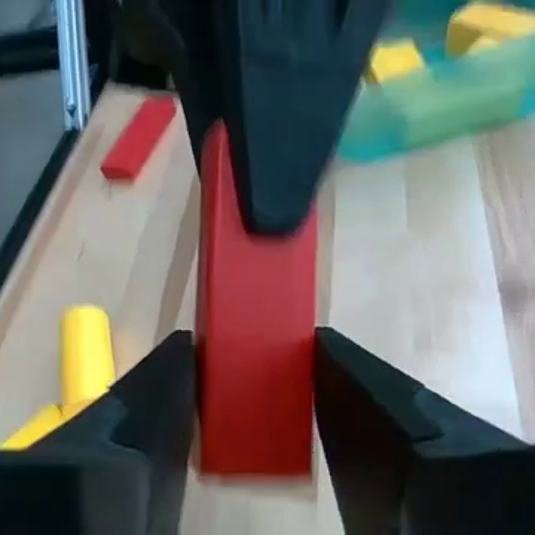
(1) A person stands in front of the camera, facing it. Which of their hands, right or left, is nearer to the yellow block at (396, 60)?
Solution: left
(2) Trimming the image upward from its lower edge, which of the red block at (257, 268) or the yellow block at (396, 60) is the first to be trimmed off?
Solution: the red block
(3) To separate the yellow block at (396, 60) from the gripper, is it good advice to move the yellow block at (396, 60) toward the camera image's left?
Solution: no
(4) With view-space z negative in front of the camera, would the yellow block at (396, 60) or the red block at (257, 268) have a z of greater magnitude? Answer the red block at (257, 268) or the yellow block at (396, 60).
Solution: the yellow block
(5) A gripper starting at the camera moves straight at a fixed speed. Which of the red block at (257, 268) or the yellow block at (396, 60) takes more time to reach?
Solution: the yellow block
